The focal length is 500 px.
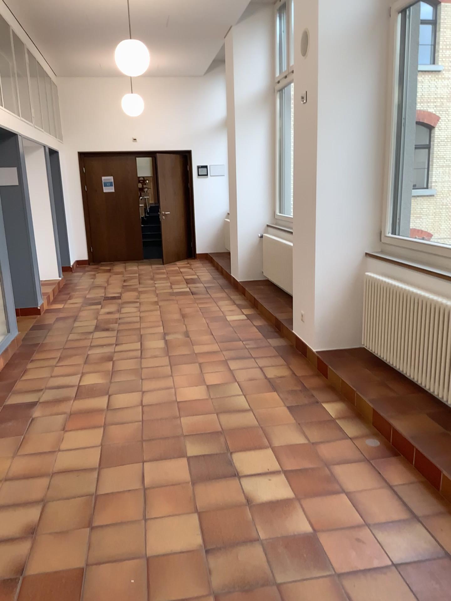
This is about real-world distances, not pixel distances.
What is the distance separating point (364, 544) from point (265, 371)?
211cm

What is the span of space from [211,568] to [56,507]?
88 centimetres

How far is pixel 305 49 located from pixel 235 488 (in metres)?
3.26

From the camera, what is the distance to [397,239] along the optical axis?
4.04m

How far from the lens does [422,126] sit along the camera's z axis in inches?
156

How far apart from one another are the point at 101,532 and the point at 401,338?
90.5 inches

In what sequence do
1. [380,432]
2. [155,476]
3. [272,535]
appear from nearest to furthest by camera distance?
1. [272,535]
2. [155,476]
3. [380,432]

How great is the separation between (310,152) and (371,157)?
48 cm

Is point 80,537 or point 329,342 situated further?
point 329,342

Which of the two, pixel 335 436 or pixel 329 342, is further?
pixel 329 342

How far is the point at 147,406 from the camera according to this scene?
357cm

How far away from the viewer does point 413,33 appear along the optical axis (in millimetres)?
3762

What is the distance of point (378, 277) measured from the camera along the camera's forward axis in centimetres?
373

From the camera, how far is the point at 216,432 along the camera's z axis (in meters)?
3.18

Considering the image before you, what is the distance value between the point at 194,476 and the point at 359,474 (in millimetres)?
888

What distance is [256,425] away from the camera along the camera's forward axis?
129 inches

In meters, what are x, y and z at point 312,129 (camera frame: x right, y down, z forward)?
(0.70, -1.31, 3.96)

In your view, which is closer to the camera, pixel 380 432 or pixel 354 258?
pixel 380 432

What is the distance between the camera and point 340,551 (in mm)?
2127

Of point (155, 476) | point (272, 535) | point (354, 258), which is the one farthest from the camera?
point (354, 258)

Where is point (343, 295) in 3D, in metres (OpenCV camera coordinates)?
(0.99, 0.02, 4.17)

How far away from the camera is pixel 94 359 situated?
4.60 metres

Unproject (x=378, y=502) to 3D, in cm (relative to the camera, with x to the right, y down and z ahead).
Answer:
(76, 103, 246)
